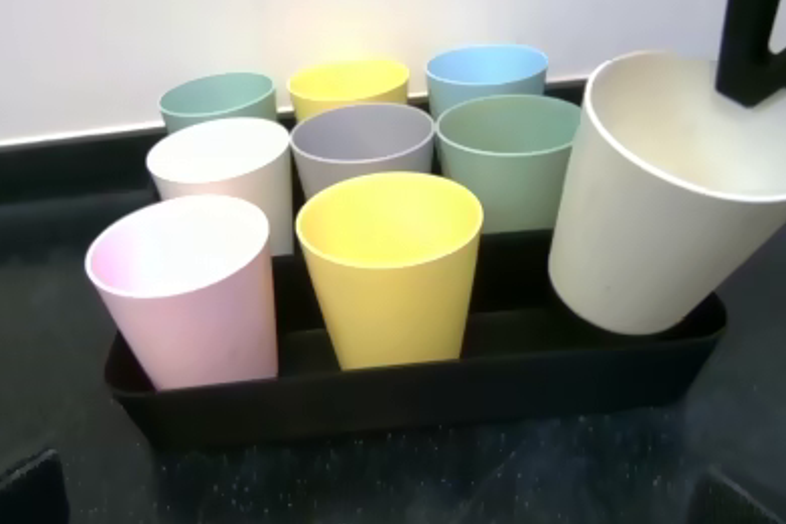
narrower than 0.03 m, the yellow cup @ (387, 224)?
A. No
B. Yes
A

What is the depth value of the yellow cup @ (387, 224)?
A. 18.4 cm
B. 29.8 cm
B

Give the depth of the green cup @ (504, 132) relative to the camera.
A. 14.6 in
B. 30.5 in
A

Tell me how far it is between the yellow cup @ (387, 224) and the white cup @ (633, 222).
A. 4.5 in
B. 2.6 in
A

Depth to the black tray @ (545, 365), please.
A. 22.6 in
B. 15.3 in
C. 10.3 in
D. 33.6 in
C

